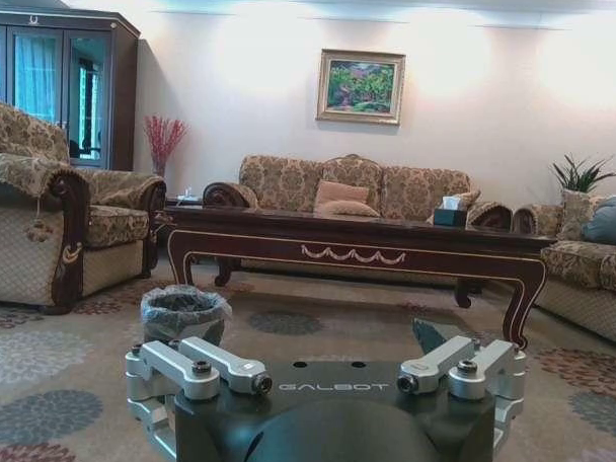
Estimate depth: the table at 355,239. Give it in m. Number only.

1.75

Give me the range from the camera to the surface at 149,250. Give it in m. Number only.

2.53

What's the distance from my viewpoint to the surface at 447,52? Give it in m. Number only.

3.74

